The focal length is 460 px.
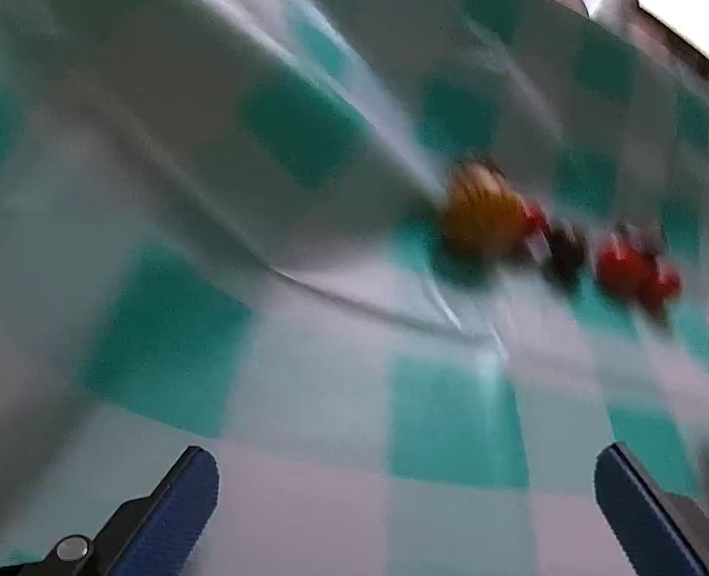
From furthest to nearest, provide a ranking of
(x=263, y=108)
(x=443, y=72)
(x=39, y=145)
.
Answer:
(x=443, y=72)
(x=263, y=108)
(x=39, y=145)

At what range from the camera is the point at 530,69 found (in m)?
0.32

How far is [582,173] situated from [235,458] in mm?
317

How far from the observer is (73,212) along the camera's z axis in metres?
0.12

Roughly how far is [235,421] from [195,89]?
0.386 ft

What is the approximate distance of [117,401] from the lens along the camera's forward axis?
135mm

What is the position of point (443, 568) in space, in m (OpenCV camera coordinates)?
(0.027, 0.090, 0.126)

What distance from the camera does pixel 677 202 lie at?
1.097 ft

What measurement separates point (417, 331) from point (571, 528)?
0.11m

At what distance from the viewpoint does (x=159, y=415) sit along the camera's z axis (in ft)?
0.46

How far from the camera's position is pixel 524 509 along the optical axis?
15.0cm

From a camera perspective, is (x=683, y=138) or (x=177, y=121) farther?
(x=683, y=138)

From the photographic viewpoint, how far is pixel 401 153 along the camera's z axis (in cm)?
26.9

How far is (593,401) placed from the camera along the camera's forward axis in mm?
203

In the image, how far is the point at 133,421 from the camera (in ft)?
0.44

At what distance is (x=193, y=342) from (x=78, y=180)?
70 millimetres

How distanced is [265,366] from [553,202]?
9.81 inches

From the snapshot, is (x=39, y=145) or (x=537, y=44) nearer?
(x=39, y=145)

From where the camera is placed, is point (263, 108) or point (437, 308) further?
point (437, 308)

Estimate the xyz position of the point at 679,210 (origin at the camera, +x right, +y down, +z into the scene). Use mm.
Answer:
(288, -76, 335)

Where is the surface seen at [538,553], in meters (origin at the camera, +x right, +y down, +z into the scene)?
(0.064, 0.096, 0.136)

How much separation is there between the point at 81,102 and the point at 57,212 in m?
0.04

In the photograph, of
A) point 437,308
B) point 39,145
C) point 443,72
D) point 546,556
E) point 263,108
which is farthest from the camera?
point 443,72
